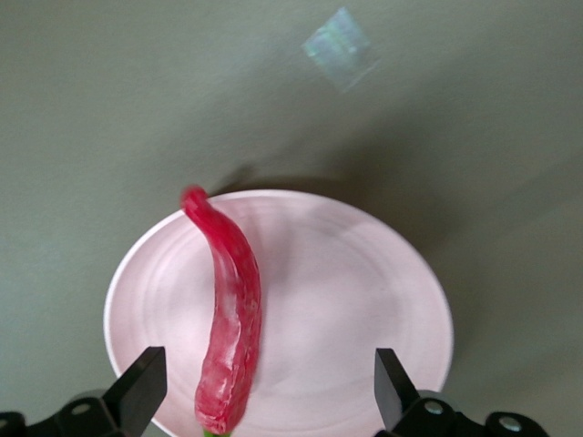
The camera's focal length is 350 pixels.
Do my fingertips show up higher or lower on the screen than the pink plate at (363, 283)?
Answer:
Lower.
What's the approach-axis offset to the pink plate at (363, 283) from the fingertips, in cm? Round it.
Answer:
4 cm.
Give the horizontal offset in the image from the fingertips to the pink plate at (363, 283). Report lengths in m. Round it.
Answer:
0.05 m to the right.
